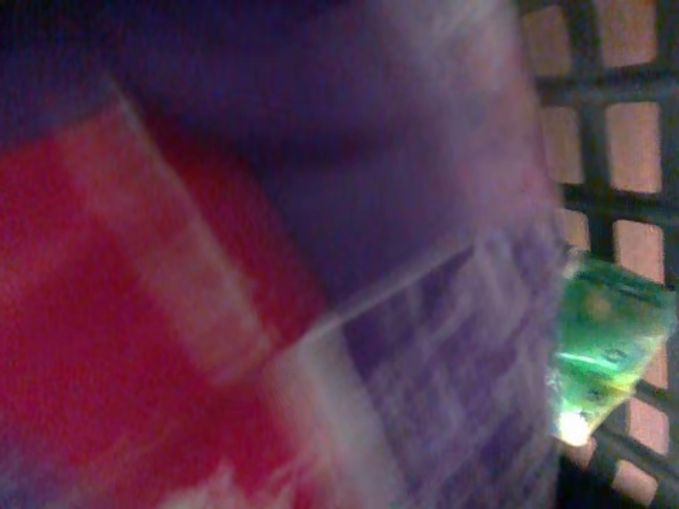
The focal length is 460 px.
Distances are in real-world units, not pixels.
How far is it from pixel x=624, y=409 over to pixel x=624, y=252? about 67 millimeters
camera to pixel x=624, y=409 distance pls about 178 millimeters
What's the z-distance of pixel x=594, y=202 from the camera? about 150 millimeters
How much distance separates the camera from pixel x=624, y=252? about 149 millimeters
Roughly how much farther back than pixel x=644, y=166 is pixel x=675, y=417? about 30 millimeters
Does pixel x=666, y=38 appear closer to the camera than pixel x=582, y=71 in this picture? Yes or no? yes
What's the distance between pixel x=644, y=166 and pixel x=666, y=38? about 33 millimeters
Estimate the true distance between pixel x=675, y=417 and pixel x=594, y=202. about 77 millimeters
